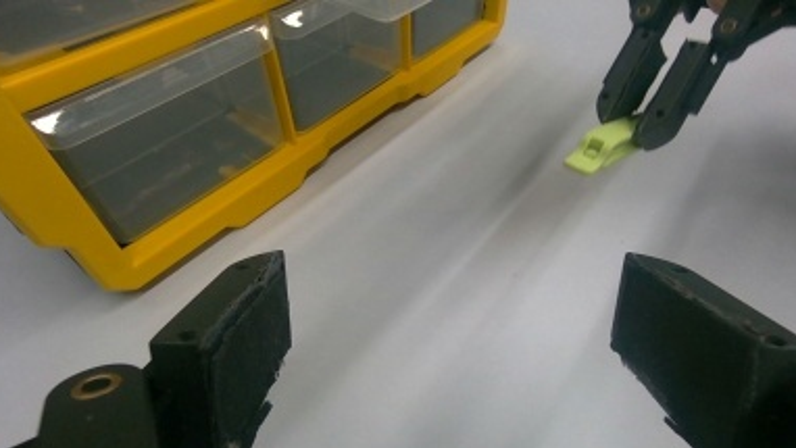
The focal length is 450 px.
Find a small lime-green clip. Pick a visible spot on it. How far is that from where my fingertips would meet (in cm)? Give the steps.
Where the fingertips would meet: pixel (451, 280), depth ≈ 11.4 cm
Small lime-green clip: pixel (607, 144), depth ≈ 18.0 cm
Forward = object depth - fingertip depth = 18.0 - 11.4 = 6.6 cm
Right of the fingertips ≈ 6.8 cm
Down from the fingertips ≈ -5.0 cm
Straight-line distance = √(forward² + right² + down²) = √(6.6² + 6.8² + (-5.0)²) = 10.7 cm
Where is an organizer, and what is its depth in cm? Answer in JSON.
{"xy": [159, 123], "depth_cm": 22.1}
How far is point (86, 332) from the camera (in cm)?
23.6
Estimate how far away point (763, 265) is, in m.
0.264
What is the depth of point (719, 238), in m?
0.278
